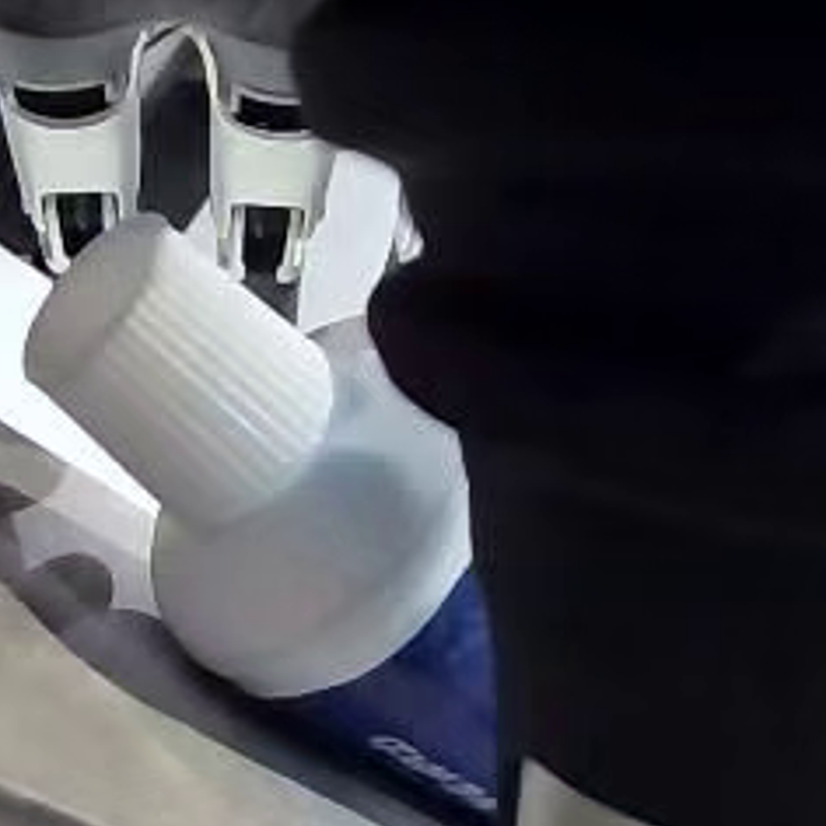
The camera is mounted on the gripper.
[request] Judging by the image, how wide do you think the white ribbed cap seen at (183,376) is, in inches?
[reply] 1
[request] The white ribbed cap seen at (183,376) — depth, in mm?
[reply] 112
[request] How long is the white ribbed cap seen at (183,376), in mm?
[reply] 34
